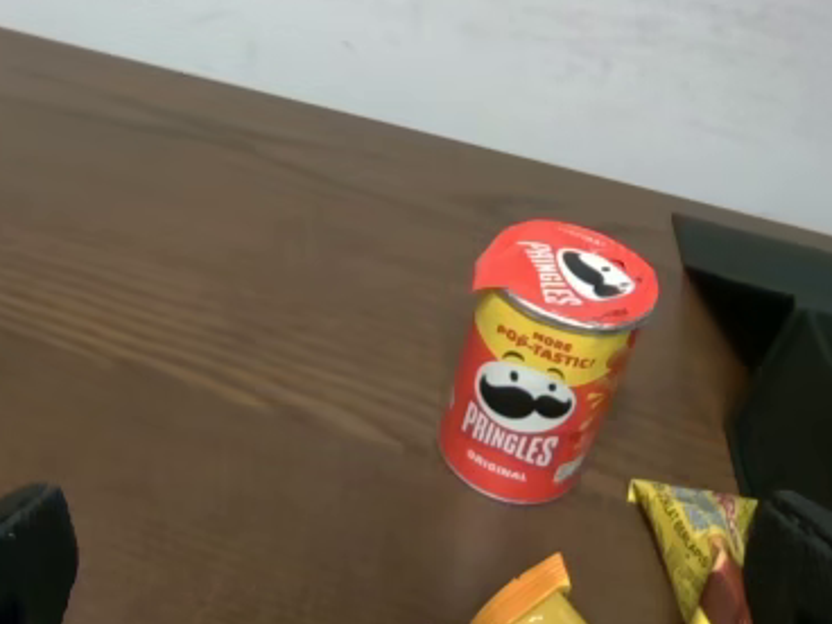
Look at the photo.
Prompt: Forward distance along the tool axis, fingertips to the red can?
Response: Close to 15.5 cm.

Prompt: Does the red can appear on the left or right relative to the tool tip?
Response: I'm going with right.

